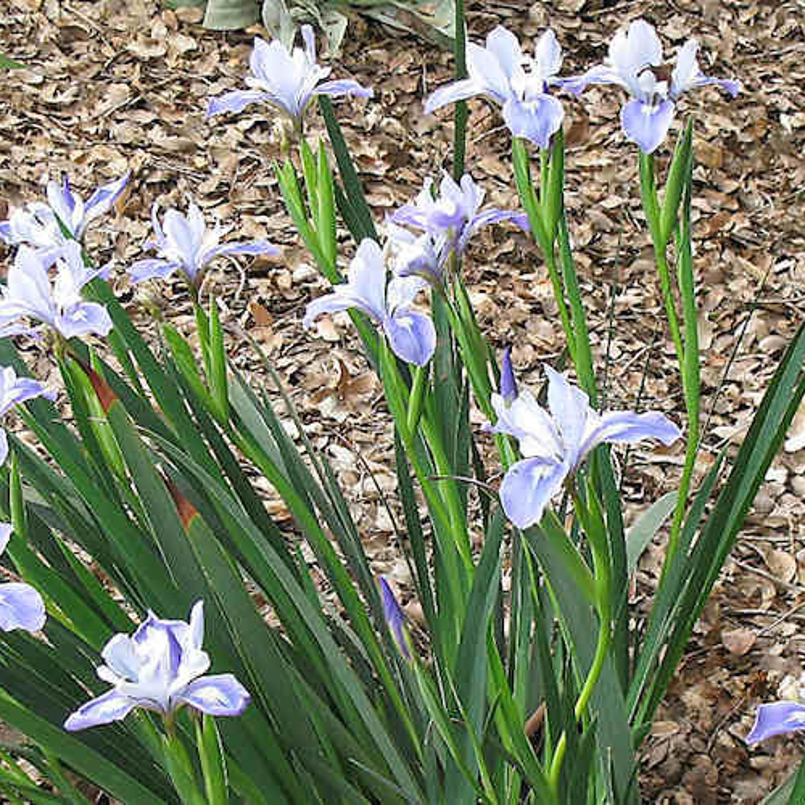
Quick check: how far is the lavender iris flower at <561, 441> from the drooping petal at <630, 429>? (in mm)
That's roughly 32 mm.
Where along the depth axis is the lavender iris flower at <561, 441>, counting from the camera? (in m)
Estimated at 0.894 m.
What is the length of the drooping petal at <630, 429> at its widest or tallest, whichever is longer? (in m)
Maybe 0.041 m.
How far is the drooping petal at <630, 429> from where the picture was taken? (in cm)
The camera is 88.3 cm from the drooping petal at <630, 429>.
